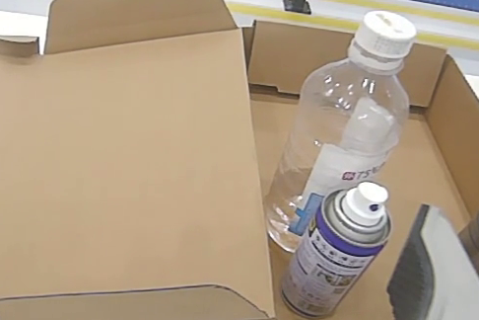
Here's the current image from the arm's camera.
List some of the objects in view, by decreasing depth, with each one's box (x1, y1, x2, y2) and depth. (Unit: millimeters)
- clear plastic bottle: [265, 11, 416, 251], 273 mm
- spray can: [281, 182, 391, 317], 265 mm

